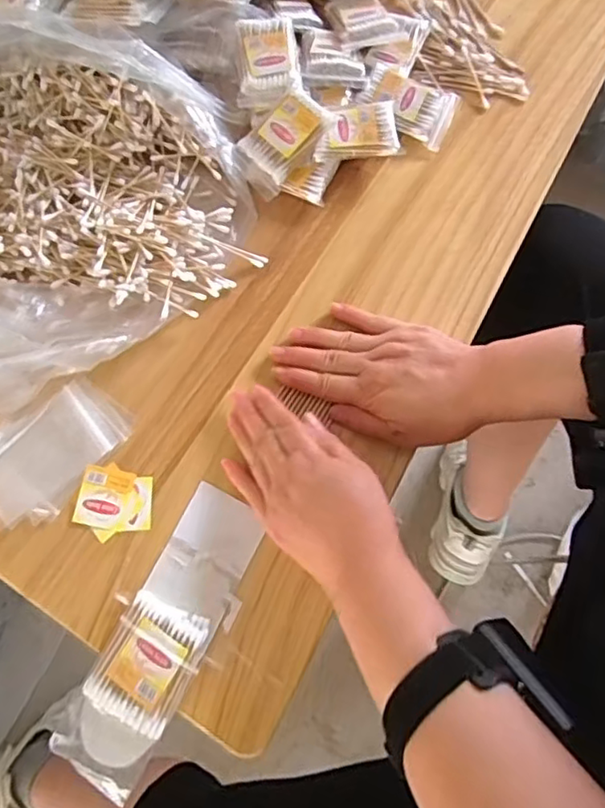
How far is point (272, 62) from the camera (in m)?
0.55
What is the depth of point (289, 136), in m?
0.54
